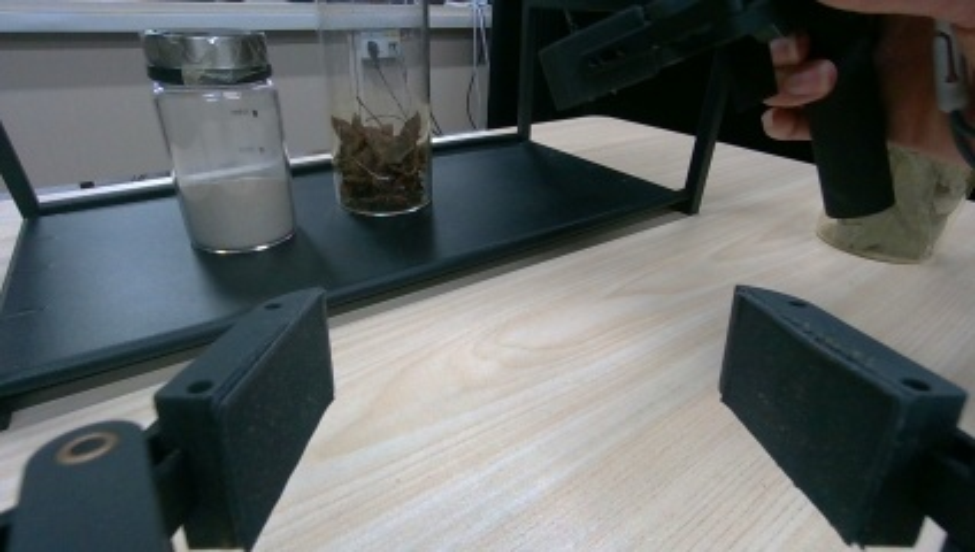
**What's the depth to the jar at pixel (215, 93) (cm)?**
22.9

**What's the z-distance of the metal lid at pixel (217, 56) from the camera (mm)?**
223

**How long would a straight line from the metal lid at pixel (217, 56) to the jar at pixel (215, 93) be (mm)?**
16

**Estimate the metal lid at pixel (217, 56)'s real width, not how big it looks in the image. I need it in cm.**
2.1

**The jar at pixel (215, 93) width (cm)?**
5.3

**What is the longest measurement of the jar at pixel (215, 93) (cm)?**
10.4

